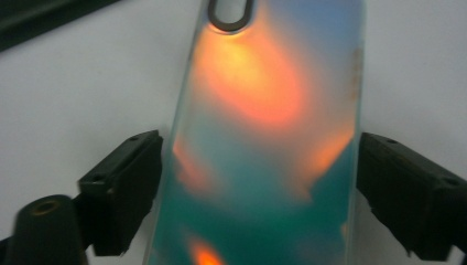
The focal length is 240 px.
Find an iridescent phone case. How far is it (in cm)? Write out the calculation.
Location: (257, 189)
Edge pixels: (173, 127), (354, 138)
Size in pixels = sqrt((354 - 173)^2 + (138 - 127)^2) = 181 px
Physical size: about 6.9 cm
Depth = focal length * physical size / size in pixels = 240 * 6.9 / 181 = 9.1 cm
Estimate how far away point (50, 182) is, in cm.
9.8
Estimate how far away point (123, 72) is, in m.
0.108
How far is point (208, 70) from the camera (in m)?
0.106
